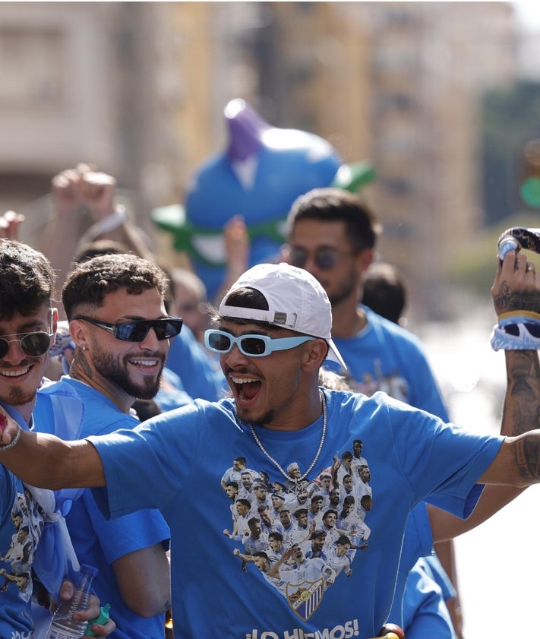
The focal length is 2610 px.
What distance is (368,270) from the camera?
532 inches

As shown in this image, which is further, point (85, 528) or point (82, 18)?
point (82, 18)

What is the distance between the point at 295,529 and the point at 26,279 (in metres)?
0.94

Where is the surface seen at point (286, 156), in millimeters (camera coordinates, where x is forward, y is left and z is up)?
(18422, -118, 1152)

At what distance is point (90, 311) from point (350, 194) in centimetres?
466

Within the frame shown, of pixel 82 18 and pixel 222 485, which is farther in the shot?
pixel 82 18

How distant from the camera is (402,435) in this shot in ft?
22.7

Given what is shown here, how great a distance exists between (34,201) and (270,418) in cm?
6733

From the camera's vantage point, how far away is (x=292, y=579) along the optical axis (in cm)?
667

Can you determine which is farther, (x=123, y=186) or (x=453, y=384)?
(x=123, y=186)

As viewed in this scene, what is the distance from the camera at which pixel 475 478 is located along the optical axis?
22.5 ft

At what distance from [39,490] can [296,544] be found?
2.21ft

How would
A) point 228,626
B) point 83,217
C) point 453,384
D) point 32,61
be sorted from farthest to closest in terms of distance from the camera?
point 32,61 → point 453,384 → point 83,217 → point 228,626

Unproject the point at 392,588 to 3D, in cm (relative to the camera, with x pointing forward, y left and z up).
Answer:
(703, -33, -72)

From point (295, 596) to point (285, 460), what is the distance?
37cm

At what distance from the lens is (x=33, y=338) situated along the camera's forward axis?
264 inches

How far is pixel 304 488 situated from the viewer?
22.2 ft

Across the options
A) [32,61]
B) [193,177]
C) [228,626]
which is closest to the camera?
[228,626]

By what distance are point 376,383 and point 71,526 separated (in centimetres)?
380

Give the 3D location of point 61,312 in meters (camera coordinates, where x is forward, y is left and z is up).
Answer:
(10.45, 0.83, 0.03)

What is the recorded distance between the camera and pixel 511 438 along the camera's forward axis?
6875 millimetres

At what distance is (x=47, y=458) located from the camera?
19.9 feet

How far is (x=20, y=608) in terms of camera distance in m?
6.54
